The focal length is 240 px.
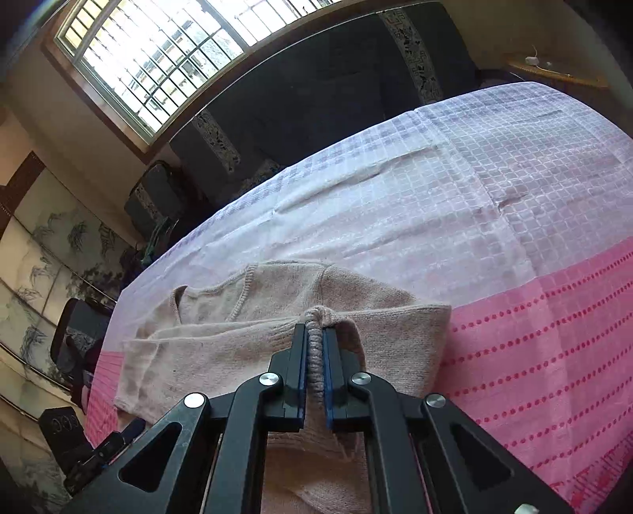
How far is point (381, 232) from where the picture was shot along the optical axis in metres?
0.205

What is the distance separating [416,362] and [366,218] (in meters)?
0.146

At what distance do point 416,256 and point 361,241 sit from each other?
0.055 meters

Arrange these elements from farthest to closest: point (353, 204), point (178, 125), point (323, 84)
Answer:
point (178, 125) → point (323, 84) → point (353, 204)

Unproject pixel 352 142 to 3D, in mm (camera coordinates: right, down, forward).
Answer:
(55, -186, 325)

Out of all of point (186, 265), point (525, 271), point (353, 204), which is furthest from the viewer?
point (186, 265)

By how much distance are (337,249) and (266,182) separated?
241 mm

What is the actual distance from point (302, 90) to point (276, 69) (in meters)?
0.157

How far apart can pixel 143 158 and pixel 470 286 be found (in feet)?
5.905

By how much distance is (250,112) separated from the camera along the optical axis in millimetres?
908

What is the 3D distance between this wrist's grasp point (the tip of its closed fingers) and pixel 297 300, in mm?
73

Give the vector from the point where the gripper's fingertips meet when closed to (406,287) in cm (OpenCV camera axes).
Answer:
(6.4, -2.3, 3.6)

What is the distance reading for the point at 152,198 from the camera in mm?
1264

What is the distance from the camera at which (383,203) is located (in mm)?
224

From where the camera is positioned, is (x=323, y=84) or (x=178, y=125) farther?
(x=178, y=125)

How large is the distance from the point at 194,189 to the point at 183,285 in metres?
1.191

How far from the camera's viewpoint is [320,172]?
1.045ft

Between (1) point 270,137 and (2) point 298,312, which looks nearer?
(2) point 298,312

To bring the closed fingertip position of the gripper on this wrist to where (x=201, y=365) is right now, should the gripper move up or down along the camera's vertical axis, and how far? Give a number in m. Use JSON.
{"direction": "down", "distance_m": 0.057}

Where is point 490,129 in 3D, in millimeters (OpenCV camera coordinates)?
(209, -167, 199)

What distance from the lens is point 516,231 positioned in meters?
0.135

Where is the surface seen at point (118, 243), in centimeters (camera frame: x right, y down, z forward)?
(-161.9, -20.5, 151.8)

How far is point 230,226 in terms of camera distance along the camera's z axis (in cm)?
37.5

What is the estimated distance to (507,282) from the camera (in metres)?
0.124

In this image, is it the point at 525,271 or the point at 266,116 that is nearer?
the point at 525,271

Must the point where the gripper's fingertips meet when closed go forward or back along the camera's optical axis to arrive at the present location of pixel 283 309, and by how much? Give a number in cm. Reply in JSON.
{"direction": "forward", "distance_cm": 7.5}

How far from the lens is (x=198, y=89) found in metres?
1.032
